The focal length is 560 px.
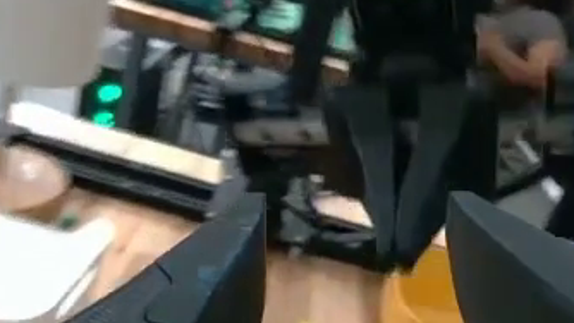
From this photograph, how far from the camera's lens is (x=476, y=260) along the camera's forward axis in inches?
3.54

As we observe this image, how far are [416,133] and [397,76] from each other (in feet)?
0.097

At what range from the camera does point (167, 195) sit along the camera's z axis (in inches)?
28.08

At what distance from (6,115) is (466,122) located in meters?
0.519

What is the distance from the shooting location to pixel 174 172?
2.535 ft

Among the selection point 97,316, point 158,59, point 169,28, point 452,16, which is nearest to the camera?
point 97,316

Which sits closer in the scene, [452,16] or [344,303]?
[452,16]

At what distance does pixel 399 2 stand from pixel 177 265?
194 millimetres

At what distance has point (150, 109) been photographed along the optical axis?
2.260m

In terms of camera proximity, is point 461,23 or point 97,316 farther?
point 461,23

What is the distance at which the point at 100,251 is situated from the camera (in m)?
0.477

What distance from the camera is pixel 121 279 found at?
0.575 m

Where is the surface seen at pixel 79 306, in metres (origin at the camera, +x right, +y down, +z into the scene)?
(-0.174, 0.121, 0.483)

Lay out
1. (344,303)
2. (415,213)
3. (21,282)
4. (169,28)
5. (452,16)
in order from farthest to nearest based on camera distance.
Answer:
(169,28), (344,303), (21,282), (452,16), (415,213)

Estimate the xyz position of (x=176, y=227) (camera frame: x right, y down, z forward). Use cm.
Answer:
(-13.2, 7.8, 67.9)

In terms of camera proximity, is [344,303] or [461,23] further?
[344,303]

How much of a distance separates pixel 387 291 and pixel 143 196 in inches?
12.63

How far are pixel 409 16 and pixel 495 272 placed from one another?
181 millimetres

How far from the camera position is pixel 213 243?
0.082 meters

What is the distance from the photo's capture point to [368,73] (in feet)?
0.840

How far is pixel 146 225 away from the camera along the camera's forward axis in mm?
667

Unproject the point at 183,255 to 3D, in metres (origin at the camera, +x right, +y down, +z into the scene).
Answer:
(-0.014, 0.013, 0.078)

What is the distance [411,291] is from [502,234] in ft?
1.917
